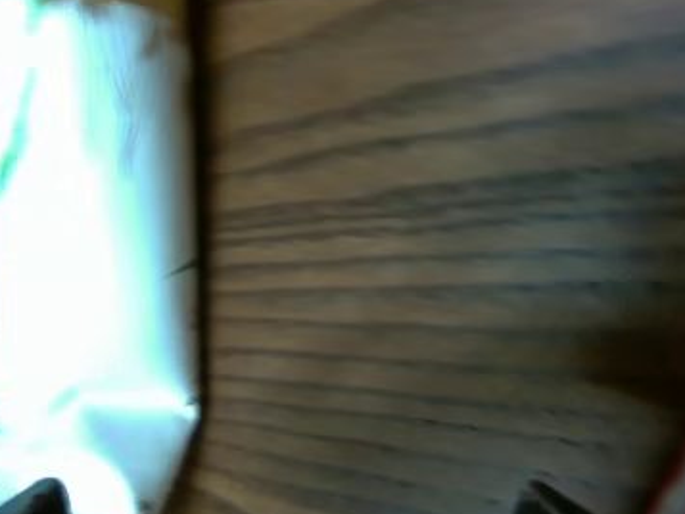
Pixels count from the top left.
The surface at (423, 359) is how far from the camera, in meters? 0.136 meters
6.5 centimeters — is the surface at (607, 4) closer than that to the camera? no
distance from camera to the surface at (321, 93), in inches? 5.6 inches
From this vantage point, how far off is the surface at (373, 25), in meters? 0.137 meters
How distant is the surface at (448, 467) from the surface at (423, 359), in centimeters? 2.4 centimeters
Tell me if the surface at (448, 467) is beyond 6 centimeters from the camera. yes
